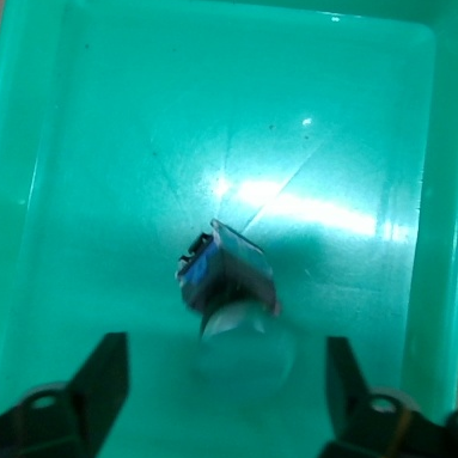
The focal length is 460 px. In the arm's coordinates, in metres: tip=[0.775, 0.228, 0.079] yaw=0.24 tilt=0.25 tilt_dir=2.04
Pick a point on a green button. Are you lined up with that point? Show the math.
Green button: at (227, 282)
Spot straight below the gripper: (237, 341)
Offset right in the picture ≈ -0.004 m
Offset up in the picture ≈ 0.025 m
Picture right, in the arm's axes = (cos(yaw), sin(yaw)) = (cos(0.24), sin(0.24)) = (0.971, 0.238)
Picture up, in the arm's axes = (-sin(yaw), cos(yaw)) = (-0.238, 0.971)
Move = offset right * picture right + offset up * picture up = -0.004 * (0.971, 0.238) + 0.025 * (-0.238, 0.971) = (-0.010, 0.023) m
Goal = tip + move = (0.775, 0.228) + (-0.010, 0.023) = (0.765, 0.251) m
Distance to move = sqrt((-0.010)^2 + 0.023^2) = 0.025 m
Lined up (within 0.02 m)? 0.025 >= 0.02, so no
